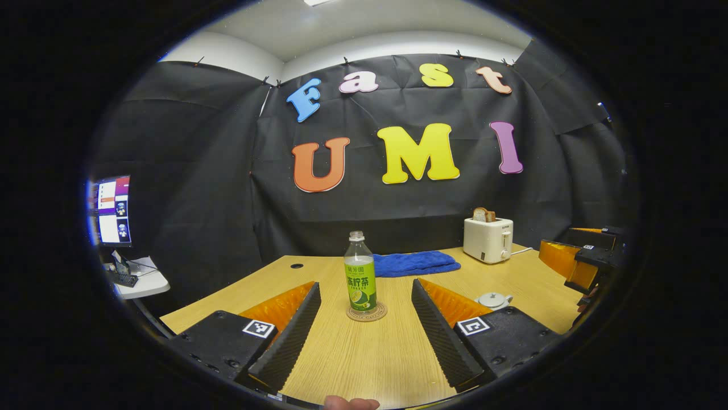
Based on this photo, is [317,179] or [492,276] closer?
[492,276]

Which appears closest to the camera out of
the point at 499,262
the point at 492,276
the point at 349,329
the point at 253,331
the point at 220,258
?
the point at 253,331

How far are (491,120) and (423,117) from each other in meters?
0.394

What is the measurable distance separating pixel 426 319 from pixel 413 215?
2.346ft

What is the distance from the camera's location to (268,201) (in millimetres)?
899

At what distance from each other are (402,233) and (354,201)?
0.276 m

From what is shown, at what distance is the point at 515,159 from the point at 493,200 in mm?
277

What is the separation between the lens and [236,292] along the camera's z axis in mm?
404

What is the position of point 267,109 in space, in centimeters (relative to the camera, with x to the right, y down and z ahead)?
(-66.6, -78.2, 93.7)

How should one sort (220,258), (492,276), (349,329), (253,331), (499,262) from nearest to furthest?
(253,331) → (349,329) → (492,276) → (499,262) → (220,258)

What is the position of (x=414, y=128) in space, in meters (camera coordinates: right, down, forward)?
(0.252, -0.451, 0.794)

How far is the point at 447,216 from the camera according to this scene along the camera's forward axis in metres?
0.769

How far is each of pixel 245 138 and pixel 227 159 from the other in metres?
0.206

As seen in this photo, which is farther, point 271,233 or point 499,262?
point 271,233

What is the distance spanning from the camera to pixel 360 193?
32.79 inches

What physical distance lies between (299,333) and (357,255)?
10.77 inches

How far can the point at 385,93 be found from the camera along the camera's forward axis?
2.736 feet

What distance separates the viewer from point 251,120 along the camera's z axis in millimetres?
878

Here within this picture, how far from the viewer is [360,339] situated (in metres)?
0.255

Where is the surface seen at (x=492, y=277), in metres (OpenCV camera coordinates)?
(0.390, 0.235, 0.414)

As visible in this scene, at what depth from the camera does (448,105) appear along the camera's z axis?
758mm

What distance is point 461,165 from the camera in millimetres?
756

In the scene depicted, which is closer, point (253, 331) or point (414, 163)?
point (253, 331)
